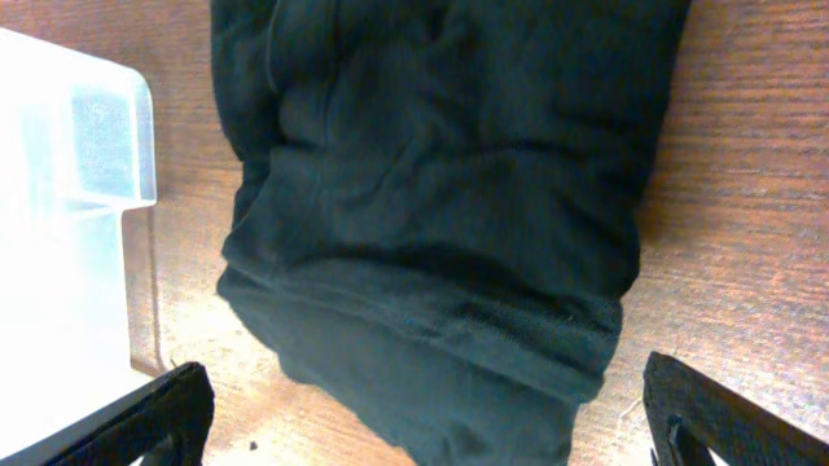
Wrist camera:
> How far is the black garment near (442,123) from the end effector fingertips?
Close to 7.7 cm.
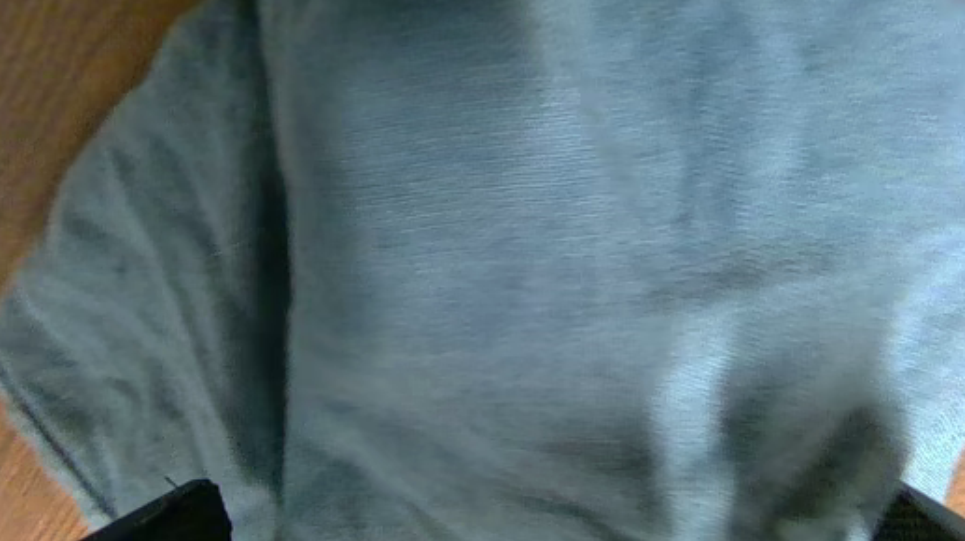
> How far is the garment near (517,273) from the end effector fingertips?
Close to 3.9 cm.
